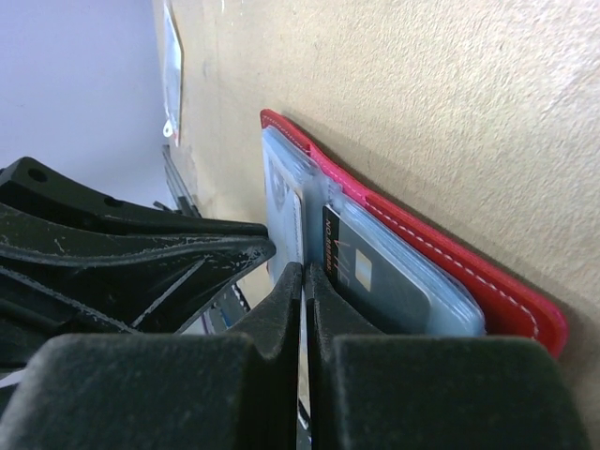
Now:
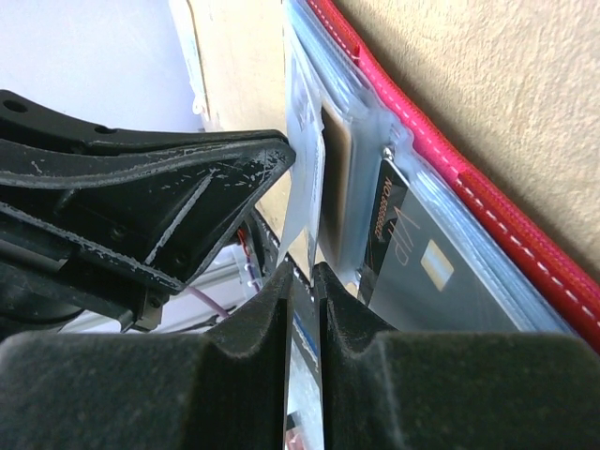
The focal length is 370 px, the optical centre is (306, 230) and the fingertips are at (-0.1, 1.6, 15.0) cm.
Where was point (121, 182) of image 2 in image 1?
[130, 263]
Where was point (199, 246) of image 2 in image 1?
[178, 310]
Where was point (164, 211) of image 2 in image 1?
[156, 281]
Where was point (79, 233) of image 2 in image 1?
[81, 301]
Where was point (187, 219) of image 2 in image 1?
[176, 291]
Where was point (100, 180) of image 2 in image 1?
[113, 261]
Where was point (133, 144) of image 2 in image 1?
[140, 222]
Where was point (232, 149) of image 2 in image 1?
[226, 243]
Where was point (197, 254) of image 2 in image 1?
[175, 317]
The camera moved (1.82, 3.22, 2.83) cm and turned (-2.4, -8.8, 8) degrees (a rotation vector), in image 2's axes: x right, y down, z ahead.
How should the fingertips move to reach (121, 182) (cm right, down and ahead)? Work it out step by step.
Match in image 1: (130, 263)
Lens distortion: small
With the camera's turn undone = (130, 263) rotated by (2.4, 8.8, -8) degrees = (201, 265)
Parallax in y = 265 − 182 = 83 px
Pixels from centre = 265 − 230 = 35 px
Depth = (focal length × move down − pixels from centre × move ahead) ÷ parallax = (370 × 3.22 − 35 × 2.83) ÷ 83 = (1191.4 − 99.05) ÷ 83 = 1092.35 ÷ 83 = 13.2 cm
Right of the camera = (x − centre x) × depth ÷ focal length = (121 − 306) × 13.2 ÷ 370 = -6.6 cm
Down from the camera = (y − centre y) × depth ÷ focal length = (182 − 230) × 13.2 ÷ 370 = -1.7 cm
From the fingertips = (right, down, depth) − fingertips = (-6.6, -1.7, 13.2) − (-0.1, 1.6, 15.0) = (-6.5, -3.3, -1.8) cm
Between the fingers? no
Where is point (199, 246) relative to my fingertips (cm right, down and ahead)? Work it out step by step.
Match in image 1: (178, 310)
Lens distortion: small
With the camera's turn undone = (178, 310) rotated by (2.4, 8.8, -8) degrees = (250, 304)
Parallax in y = 304 − 246 = 58 px
Pixels from centre = 304 − 230 = 74 px
Depth = (focal length × move down − pixels from centre × move ahead) ÷ parallax = (370 × 3.22 − 74 × 2.83) ÷ 58 = (1191.4 − 209.42) ÷ 58 = 981.98 ÷ 58 = 16.9 cm
Right of the camera = (x − centre x) × depth ÷ focal length = (199 − 306) × 16.9 ÷ 370 = -4.9 cm
Down from the camera = (y − centre y) × depth ÷ focal length = (246 − 230) × 16.9 ÷ 370 = 0.7 cm
From the fingertips = (right, down, depth) − fingertips = (-4.9, 0.7, 16.9) − (-0.1, 1.6, 15.0) = (-4.8, -0.9, 1.9) cm
Between the fingers? no
